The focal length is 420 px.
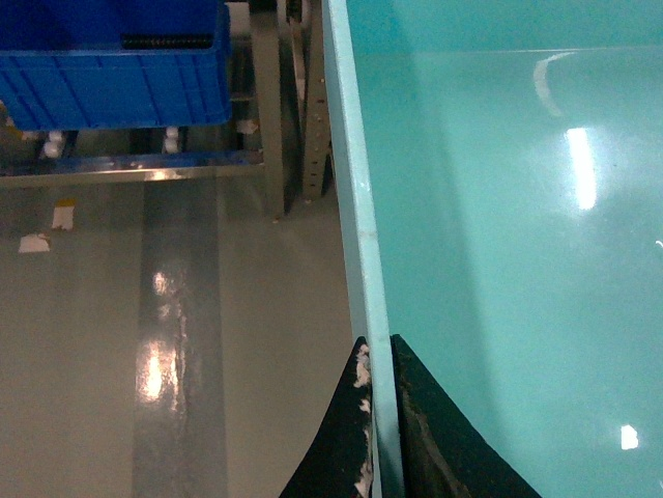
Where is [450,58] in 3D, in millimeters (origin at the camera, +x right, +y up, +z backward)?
(54, 98, -204)

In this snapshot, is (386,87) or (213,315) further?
(213,315)

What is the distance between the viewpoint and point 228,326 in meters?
0.959

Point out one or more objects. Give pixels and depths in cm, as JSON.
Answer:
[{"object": "polished grey floor", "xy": [155, 333], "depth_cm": 87.1}]

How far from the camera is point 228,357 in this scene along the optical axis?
3.031ft

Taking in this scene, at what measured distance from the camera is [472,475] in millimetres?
61

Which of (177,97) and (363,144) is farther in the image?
(177,97)

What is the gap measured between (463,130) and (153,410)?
858 millimetres

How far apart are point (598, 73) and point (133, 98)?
0.795 meters

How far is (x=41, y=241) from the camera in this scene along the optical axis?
95.6 cm

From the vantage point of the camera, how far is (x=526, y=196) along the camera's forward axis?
0.193 meters

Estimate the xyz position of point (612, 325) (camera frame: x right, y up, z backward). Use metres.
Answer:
(0.120, -0.030, -0.182)

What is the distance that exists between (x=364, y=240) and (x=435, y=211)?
0.112 meters

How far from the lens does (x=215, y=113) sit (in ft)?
2.735

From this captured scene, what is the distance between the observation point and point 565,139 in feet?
0.665

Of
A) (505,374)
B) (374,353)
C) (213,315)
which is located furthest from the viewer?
(213,315)

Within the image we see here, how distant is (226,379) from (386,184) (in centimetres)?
82.3

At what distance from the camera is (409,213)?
18.4 centimetres
